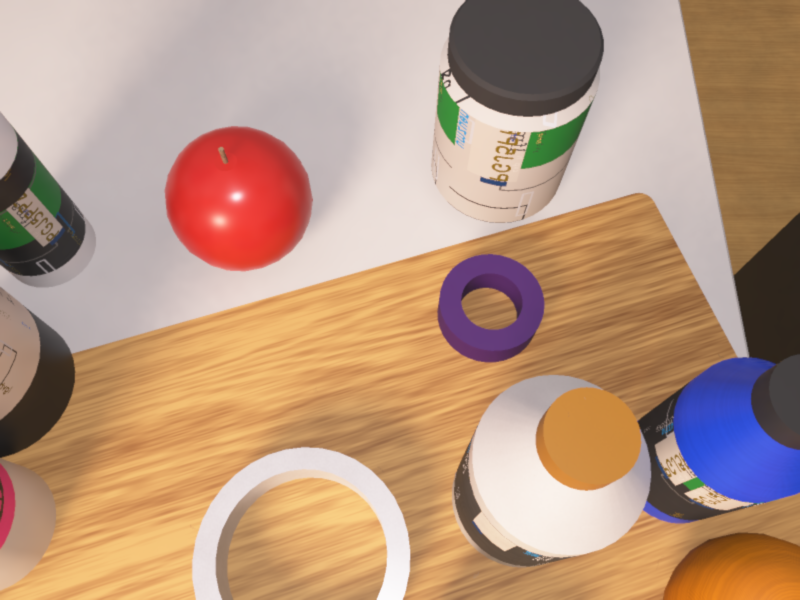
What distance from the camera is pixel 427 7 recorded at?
1.544 ft

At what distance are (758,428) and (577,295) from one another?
15.4 cm

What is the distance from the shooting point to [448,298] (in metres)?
0.366

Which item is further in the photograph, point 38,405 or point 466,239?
point 466,239

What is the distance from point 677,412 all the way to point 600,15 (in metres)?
0.303

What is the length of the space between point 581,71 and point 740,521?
0.228m

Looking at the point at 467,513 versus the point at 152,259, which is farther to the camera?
the point at 152,259

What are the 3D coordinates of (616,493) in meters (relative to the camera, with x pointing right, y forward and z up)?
(0.071, 0.231, -0.064)

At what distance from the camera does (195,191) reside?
33.6 centimetres

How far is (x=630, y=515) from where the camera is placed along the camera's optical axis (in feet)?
0.795

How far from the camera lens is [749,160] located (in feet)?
3.864

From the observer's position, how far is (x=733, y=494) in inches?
10.41

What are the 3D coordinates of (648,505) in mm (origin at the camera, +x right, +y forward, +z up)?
(118, 332, -97)

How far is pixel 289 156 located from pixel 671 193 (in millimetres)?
225

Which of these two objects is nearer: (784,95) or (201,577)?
(201,577)

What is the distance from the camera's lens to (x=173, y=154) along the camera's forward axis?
42.2cm

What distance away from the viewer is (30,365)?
0.321 meters
